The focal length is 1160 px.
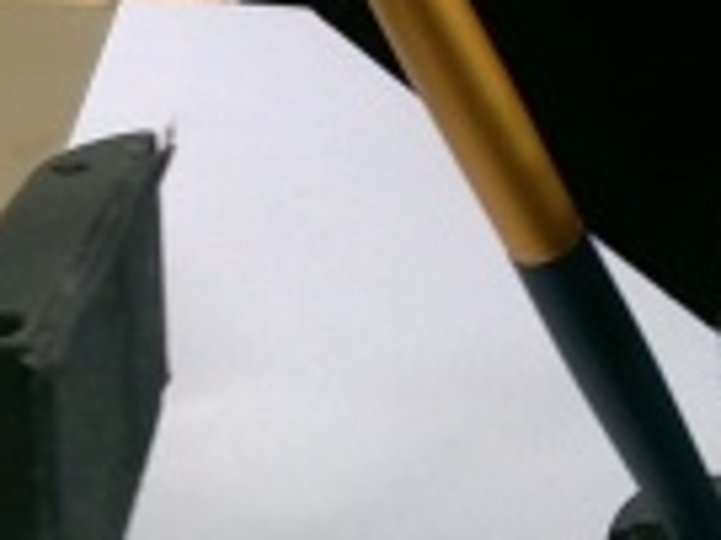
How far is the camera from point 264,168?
0.441 meters

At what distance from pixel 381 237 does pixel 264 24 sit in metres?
0.184

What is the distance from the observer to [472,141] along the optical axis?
0.322 feet

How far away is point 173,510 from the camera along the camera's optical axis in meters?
0.278

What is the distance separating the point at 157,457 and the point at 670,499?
0.595ft

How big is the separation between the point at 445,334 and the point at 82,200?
31.5 cm

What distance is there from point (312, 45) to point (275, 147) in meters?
0.133

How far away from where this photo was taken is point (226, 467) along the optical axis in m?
0.299

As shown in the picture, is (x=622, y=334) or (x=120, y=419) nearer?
(x=120, y=419)

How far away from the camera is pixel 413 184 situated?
1.596 ft

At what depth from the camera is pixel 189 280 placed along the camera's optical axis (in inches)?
14.13

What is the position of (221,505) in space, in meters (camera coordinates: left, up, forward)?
(0.034, -0.056, 0.288)

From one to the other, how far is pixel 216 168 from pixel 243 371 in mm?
114

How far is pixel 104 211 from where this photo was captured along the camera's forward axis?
0.088 meters

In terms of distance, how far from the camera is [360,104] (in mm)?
536

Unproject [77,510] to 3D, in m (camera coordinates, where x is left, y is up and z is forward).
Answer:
(0.019, -0.016, 0.078)

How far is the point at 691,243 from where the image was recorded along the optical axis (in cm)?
125.2

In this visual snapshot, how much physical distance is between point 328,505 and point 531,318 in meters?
0.156

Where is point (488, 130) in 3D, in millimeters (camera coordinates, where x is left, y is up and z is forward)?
(-11, 12, 98)
